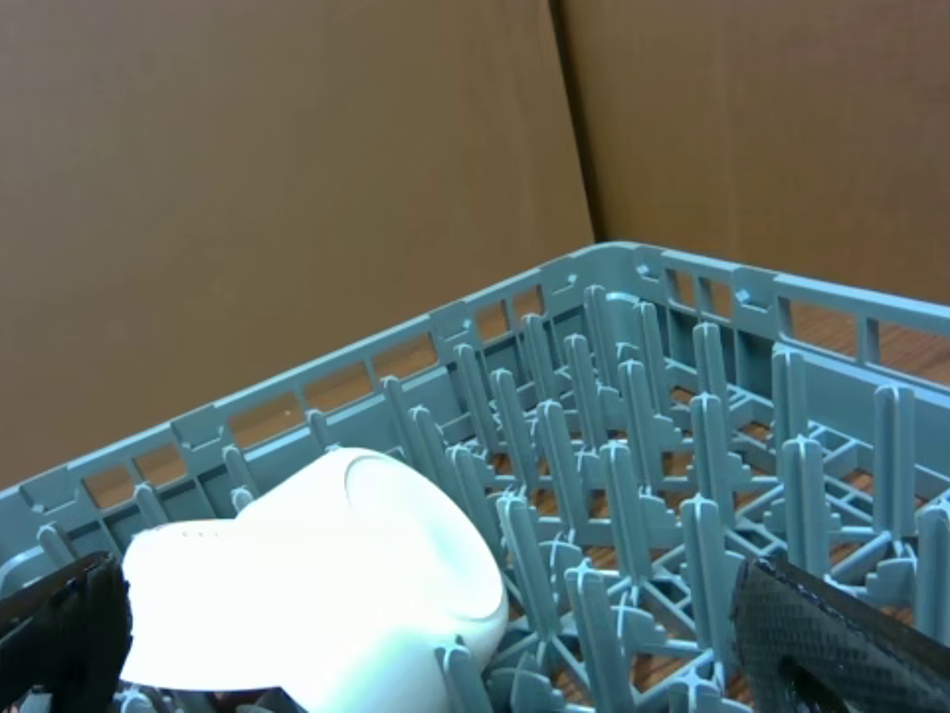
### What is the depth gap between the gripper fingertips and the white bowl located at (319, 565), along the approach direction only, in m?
0.100 meters

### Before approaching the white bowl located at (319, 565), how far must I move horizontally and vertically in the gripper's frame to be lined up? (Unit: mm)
Left 39 millimeters and down 88 millimeters

